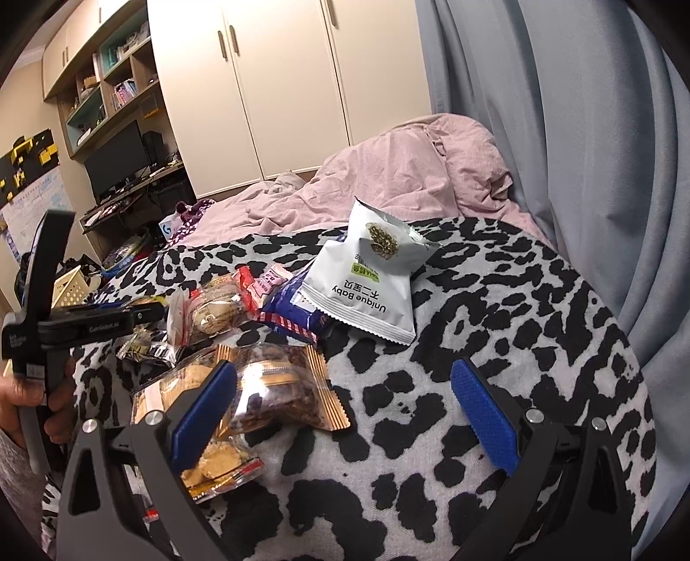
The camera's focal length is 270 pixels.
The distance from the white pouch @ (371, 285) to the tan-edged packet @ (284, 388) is 0.081 m.
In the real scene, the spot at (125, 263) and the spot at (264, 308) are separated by 1.853 m, point to point.
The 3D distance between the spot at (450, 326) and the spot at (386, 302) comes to 0.051 m.
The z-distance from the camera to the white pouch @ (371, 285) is 0.166 m.
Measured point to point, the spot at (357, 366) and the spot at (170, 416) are 0.119 m apart.
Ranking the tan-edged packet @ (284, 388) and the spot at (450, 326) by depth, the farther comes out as the spot at (450, 326).
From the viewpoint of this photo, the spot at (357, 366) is 0.164 m away.
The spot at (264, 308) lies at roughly 0.202 m from the camera.
